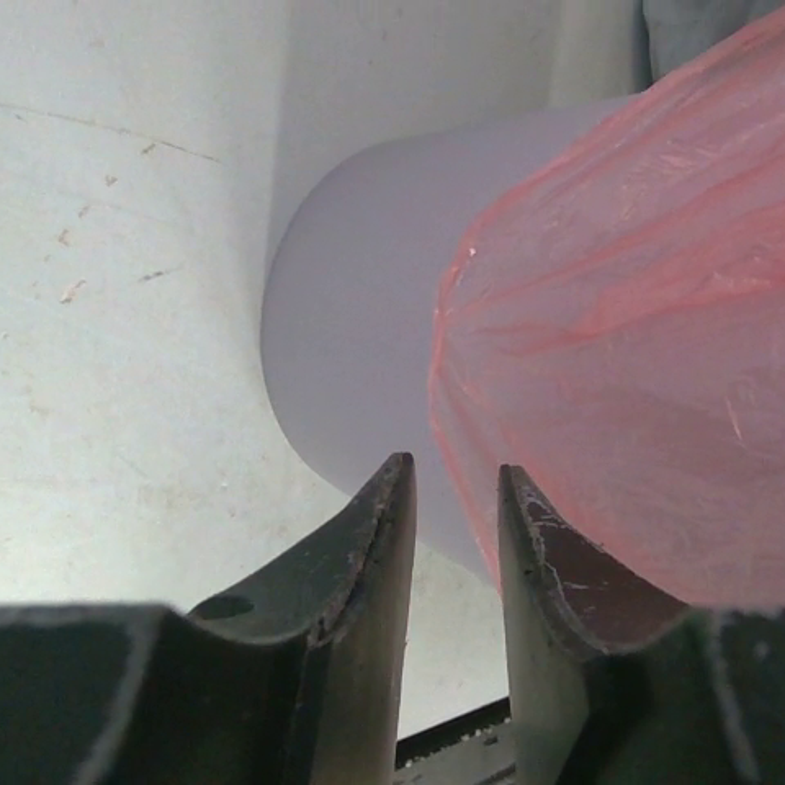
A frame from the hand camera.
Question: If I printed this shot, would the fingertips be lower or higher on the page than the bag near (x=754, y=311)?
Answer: lower

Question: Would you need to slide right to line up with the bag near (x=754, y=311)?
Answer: yes

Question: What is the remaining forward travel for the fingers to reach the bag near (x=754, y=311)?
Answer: 2.0 cm

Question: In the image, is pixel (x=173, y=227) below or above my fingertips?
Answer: above

